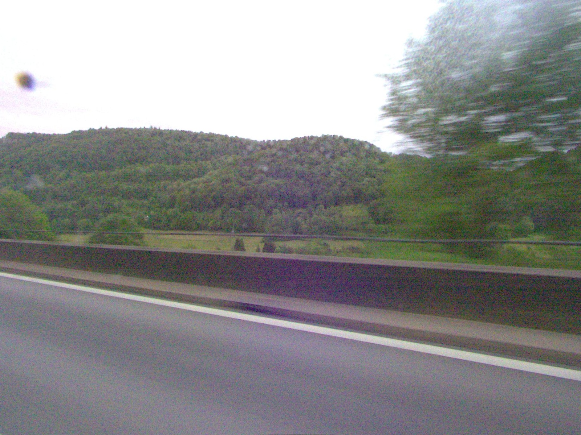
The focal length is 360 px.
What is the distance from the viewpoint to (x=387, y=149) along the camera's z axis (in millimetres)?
26958

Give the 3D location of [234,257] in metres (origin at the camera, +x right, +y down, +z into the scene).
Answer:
(-1.16, 0.80, 7.31)

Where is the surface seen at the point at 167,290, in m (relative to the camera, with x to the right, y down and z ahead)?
(-2.57, 1.46, 7.47)

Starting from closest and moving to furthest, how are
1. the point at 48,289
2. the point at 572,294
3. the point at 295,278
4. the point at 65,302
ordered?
1. the point at 572,294
2. the point at 295,278
3. the point at 65,302
4. the point at 48,289

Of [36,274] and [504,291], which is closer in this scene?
[504,291]

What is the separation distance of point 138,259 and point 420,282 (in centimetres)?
684

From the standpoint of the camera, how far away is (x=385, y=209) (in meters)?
46.6

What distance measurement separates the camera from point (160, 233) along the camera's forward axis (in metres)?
8.87

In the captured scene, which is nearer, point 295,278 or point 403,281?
point 403,281

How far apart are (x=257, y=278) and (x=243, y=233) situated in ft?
3.29

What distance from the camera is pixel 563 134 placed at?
66.0 feet

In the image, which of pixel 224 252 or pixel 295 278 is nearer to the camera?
pixel 295 278

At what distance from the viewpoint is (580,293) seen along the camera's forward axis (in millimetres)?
4280

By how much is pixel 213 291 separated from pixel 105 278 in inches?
138

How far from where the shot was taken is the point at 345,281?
5989mm

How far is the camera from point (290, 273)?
6.55 metres

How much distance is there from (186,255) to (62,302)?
8.19 feet

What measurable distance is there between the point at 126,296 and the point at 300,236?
3.97 m

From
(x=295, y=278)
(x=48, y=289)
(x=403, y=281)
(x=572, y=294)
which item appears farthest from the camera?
(x=48, y=289)

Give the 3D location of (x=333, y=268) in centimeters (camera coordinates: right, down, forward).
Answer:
(74, 83, 609)

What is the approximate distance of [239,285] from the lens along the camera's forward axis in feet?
23.7

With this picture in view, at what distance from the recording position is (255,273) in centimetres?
702

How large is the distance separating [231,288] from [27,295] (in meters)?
4.40
